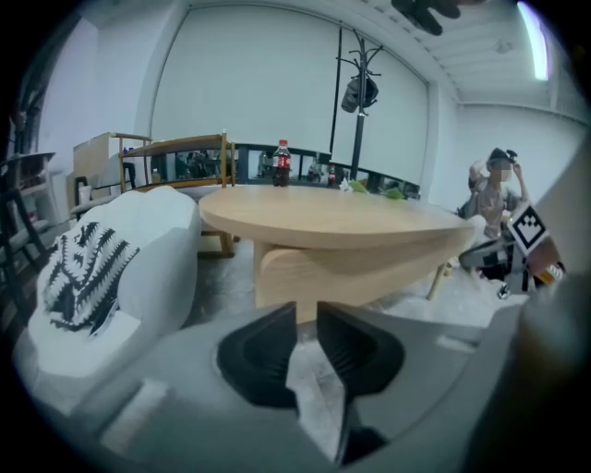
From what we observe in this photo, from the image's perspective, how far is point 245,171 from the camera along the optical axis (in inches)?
46.15

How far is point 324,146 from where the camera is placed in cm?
126.1

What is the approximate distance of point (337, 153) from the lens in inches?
52.38

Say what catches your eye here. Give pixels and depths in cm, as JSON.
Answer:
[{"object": "cola bottle", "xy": [283, 164], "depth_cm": 42.8}]

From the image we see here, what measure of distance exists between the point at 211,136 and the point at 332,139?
44.82 inches

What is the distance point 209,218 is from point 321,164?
158.6cm

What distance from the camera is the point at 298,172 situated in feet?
5.035

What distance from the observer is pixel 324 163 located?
145.0 cm

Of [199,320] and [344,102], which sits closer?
[199,320]

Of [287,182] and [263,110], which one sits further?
[263,110]

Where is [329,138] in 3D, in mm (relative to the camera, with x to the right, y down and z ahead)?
(246, -910, 1240)

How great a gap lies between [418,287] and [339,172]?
143.5 centimetres

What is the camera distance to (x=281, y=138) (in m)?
1.119

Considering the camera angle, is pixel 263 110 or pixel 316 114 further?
pixel 316 114

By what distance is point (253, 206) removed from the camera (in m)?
0.165

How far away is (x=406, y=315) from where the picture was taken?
47.3 cm

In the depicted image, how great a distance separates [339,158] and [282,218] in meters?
1.479

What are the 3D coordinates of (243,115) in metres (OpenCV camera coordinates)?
(-0.525, -0.979, 0.939)
